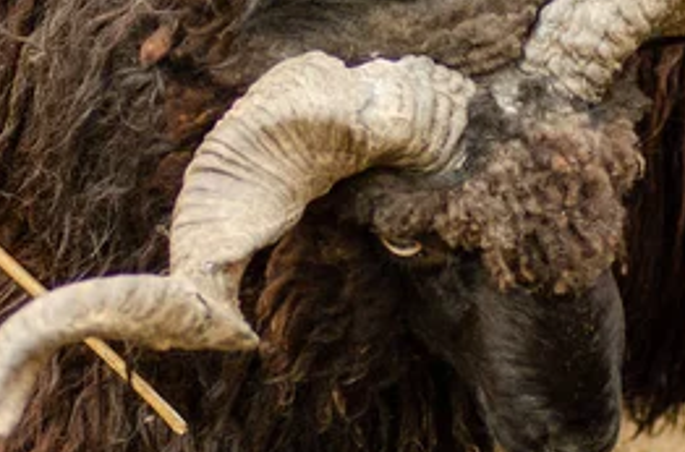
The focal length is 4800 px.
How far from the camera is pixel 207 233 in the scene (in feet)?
25.0

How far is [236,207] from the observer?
7.72 metres

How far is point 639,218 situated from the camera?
10.6 m

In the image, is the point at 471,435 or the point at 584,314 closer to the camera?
the point at 584,314

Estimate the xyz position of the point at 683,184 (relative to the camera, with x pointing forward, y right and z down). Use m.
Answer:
(10.64, 0.76, -0.09)

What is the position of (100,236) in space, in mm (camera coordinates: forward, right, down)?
(8728, -440, 19)

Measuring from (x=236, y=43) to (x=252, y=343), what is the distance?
3.27 feet

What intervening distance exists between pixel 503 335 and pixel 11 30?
1113 millimetres

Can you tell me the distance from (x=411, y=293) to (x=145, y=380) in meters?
0.56

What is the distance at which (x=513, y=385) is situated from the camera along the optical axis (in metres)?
8.44

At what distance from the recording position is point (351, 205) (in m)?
8.41

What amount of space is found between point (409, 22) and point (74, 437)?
1.41 m

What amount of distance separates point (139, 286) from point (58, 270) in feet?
6.56

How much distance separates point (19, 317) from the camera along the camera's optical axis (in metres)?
6.57

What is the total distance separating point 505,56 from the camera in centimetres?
821

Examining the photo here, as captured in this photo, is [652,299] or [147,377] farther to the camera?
[652,299]

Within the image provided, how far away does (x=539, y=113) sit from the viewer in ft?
26.7

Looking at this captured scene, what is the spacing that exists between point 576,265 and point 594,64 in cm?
36

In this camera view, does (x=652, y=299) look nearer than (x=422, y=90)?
No

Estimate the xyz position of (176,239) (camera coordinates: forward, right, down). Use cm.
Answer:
(766, -27, 2)

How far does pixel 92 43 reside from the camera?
8433mm
